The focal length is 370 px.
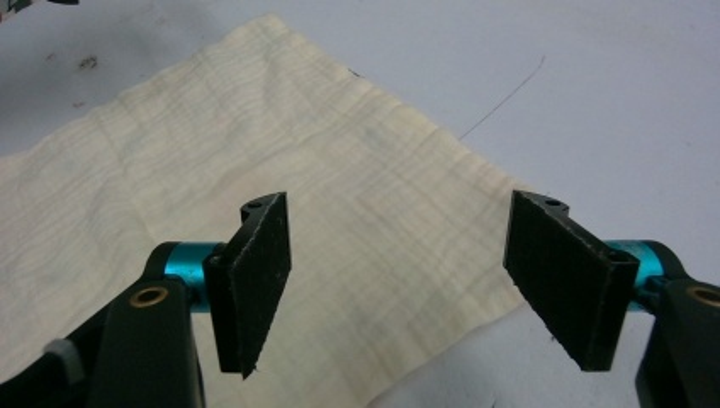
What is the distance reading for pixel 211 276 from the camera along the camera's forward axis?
0.225ft

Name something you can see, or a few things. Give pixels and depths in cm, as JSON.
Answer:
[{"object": "cloth", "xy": [255, 128], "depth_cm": 24.1}]

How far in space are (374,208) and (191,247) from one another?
0.404 feet

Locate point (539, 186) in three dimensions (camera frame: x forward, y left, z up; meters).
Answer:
(0.183, -0.089, 0.009)

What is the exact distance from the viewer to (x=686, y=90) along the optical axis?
195mm

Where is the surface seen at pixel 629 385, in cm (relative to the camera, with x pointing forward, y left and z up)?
(13.5, -9.9, -6.7)

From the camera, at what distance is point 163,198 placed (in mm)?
224

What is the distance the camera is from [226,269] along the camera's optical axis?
0.222ft

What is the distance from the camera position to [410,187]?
0.20 m

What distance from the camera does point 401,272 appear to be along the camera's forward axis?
0.17 meters

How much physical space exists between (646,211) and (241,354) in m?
0.18

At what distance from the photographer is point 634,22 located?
0.745 ft

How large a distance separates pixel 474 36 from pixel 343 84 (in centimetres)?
9.4

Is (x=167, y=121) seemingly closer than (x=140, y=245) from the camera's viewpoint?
No

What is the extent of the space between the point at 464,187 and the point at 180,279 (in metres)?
0.15

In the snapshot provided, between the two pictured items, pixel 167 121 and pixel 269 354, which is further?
pixel 167 121

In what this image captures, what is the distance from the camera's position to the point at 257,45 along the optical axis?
0.29 m

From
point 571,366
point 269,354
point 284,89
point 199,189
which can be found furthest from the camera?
point 284,89
